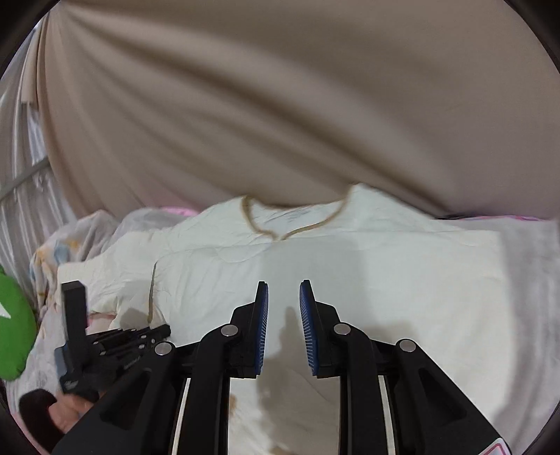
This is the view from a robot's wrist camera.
Operator: Is it the case that the spot at (268, 414) is closer to the camera than the spot at (196, 253)?
(a) No (b) Yes
Robot: (b) Yes
Operator: Compare the depth of the spot at (392, 249) and the spot at (314, 82); which is closer to the camera?
(a) the spot at (392, 249) (b) the spot at (314, 82)
Robot: (b) the spot at (314, 82)
Operator: Report the depth value at the spot at (245, 250).
(a) 291 millimetres (b) 148 millimetres
Robot: (a) 291 millimetres
Operator: What is the distance between the camera and the spot at (383, 294)?
(a) 687 millimetres (b) 194 millimetres (c) 103 millimetres (d) 365 millimetres
Robot: (b) 194 millimetres
